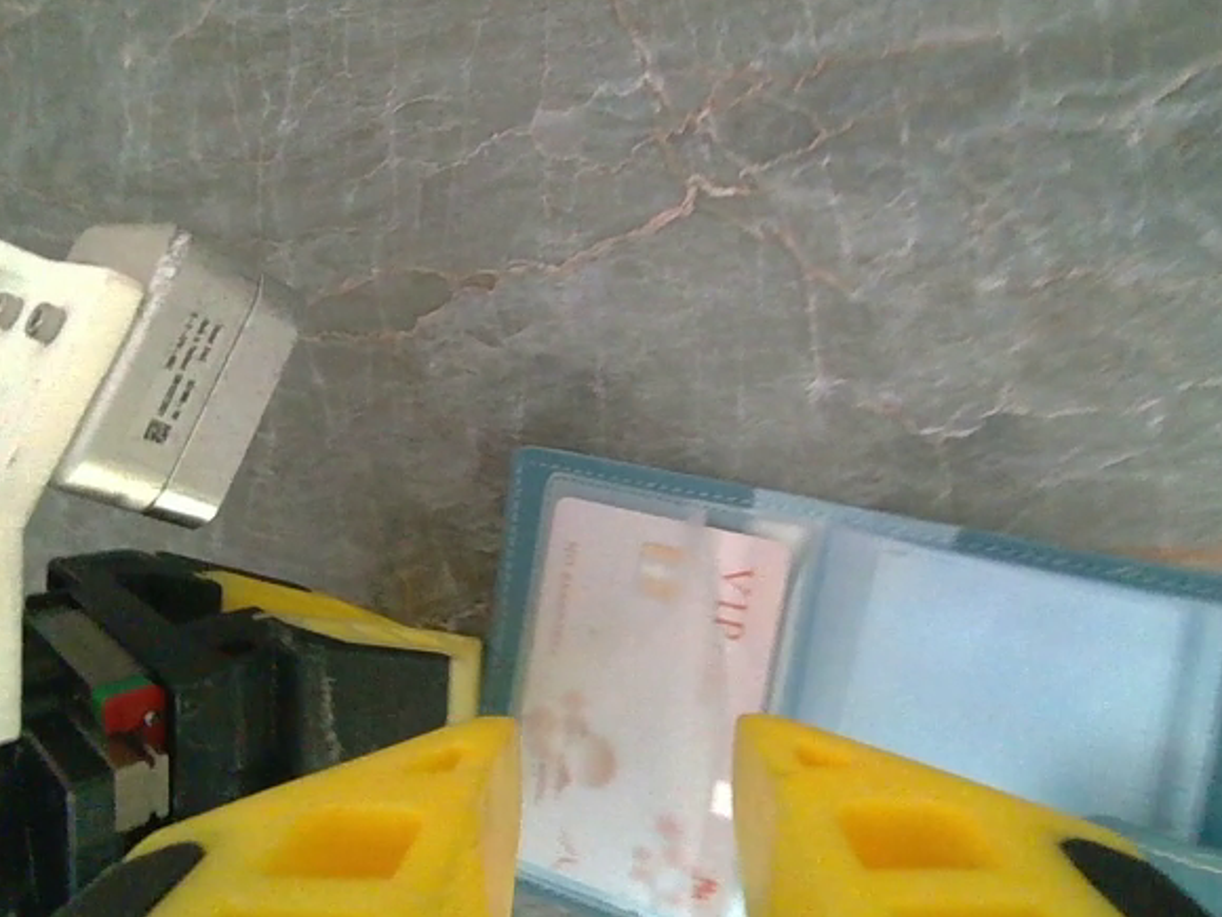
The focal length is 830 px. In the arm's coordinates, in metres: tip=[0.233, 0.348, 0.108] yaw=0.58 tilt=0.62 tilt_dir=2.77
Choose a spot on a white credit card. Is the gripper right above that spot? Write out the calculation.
White credit card: at (660, 612)
Spot straight below the gripper: (788, 622)
Gap right in the picture ≈ -0.028 m
Gap up in the picture ≈ 0.001 m
Picture right, in the arm's axes = (cos(yaw), sin(yaw)) = (cos(0.58), sin(0.58)) = (0.836, 0.548)
Picture up, in the arm's axes = (-sin(yaw), cos(yaw)) = (-0.548, 0.836)
Move = gap right × picture right + gap up × picture up = -0.028 × (0.836, 0.548) + 0.001 × (-0.548, 0.836) = (-0.024, -0.015) m
Target = tip + move = (0.233, 0.348) + (-0.024, -0.015) = (0.209, 0.333) m
Distance to move = √((-0.024)² + (-0.015)²) = 0.028 m
Lined up (within 0.02 m)? 0.028 ≥ 0.02, so no
